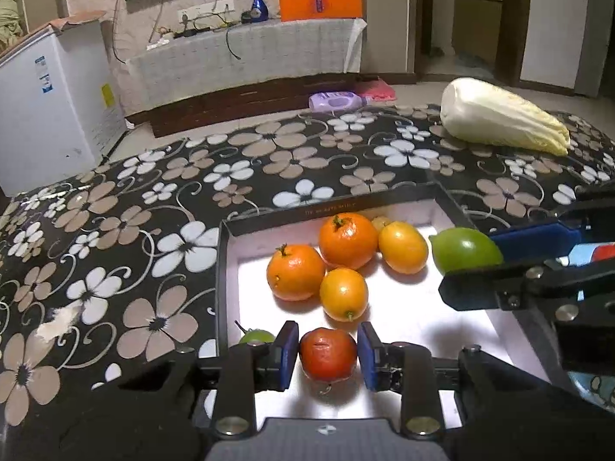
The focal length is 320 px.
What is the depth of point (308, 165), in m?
0.358
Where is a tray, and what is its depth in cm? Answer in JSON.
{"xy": [407, 309], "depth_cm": 21.5}
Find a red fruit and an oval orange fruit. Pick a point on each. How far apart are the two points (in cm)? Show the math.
Red fruit: at (328, 352), depth ≈ 14.4 cm
Oval orange fruit: at (296, 268), depth ≈ 20.4 cm
Gap across the image ≈ 4.1 cm
Depth gap = 20.4 - 14.4 = 6.0 cm
Total distance = sqrt(gap across the image^2 + depth gap^2) = sqrt(4.1^2 + 6.0^2) = 7.3 cm
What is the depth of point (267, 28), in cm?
126.6
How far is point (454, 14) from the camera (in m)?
2.538
